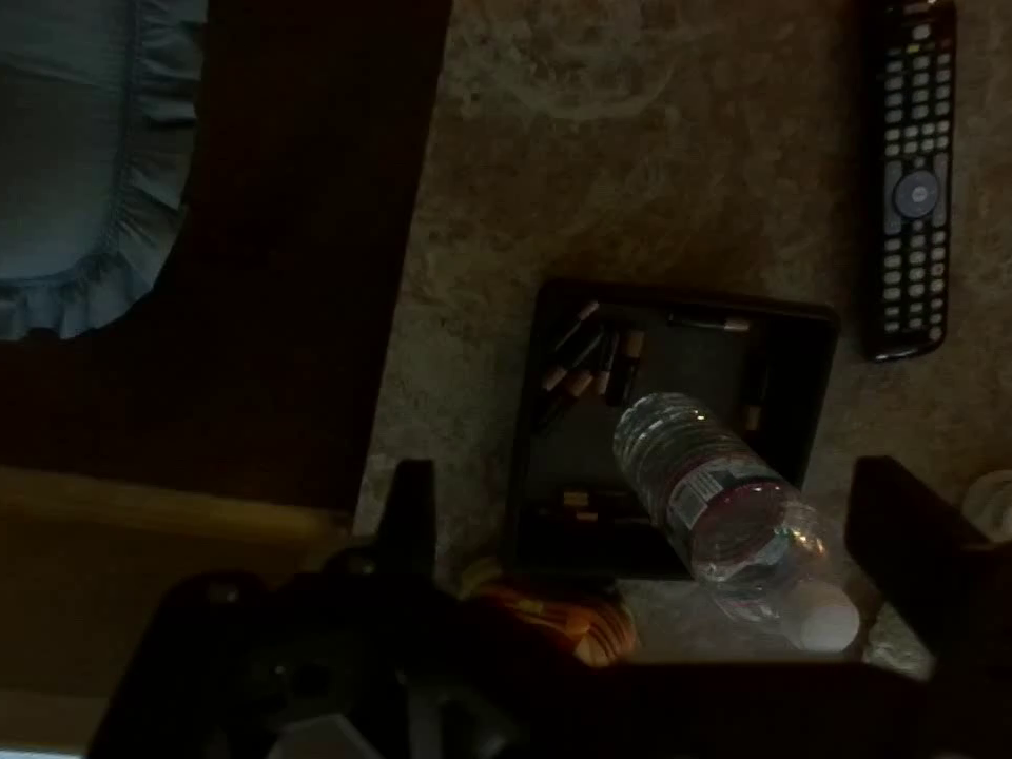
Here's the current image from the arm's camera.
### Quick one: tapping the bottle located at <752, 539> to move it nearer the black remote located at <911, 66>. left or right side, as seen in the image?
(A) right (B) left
(B)

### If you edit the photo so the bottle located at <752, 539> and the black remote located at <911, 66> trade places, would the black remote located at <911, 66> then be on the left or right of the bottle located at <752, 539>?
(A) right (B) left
(B)

